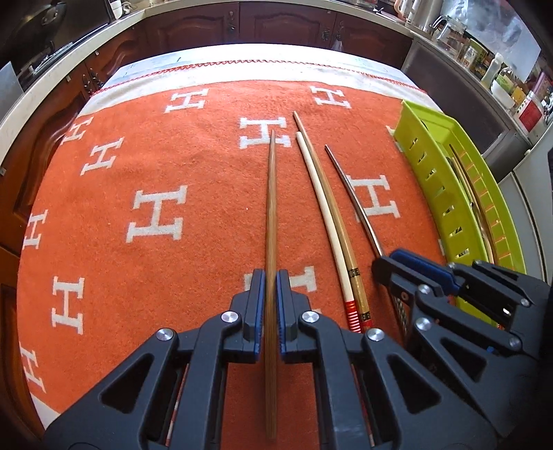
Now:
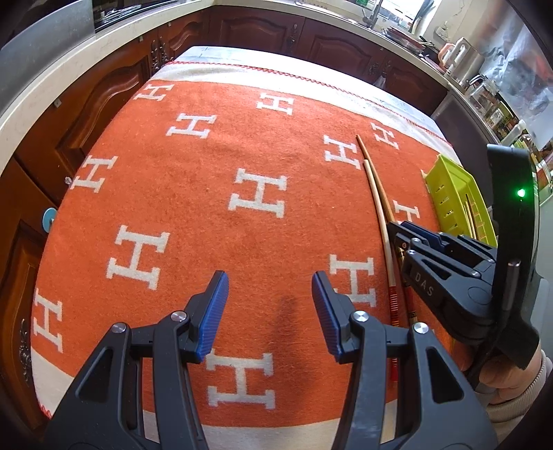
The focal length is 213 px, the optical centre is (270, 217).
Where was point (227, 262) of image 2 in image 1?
[129, 301]
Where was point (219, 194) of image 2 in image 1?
[118, 226]
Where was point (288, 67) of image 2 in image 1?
[210, 56]
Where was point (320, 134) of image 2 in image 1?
[236, 118]
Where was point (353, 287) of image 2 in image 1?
hidden
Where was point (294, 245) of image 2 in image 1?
[195, 270]
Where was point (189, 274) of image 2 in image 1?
[102, 317]
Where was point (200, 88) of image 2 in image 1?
[114, 112]
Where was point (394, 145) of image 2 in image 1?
[344, 105]
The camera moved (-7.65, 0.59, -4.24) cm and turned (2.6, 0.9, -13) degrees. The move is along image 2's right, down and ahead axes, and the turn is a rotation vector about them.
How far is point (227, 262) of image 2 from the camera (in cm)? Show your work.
Same point in image 1: (129, 301)
Lens distortion: too large to triangulate
Estimated depth ≈ 15.0 cm
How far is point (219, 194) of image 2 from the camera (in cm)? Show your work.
Same point in image 1: (118, 226)
Lens distortion: too large to triangulate
Estimated depth ≈ 17.5 cm
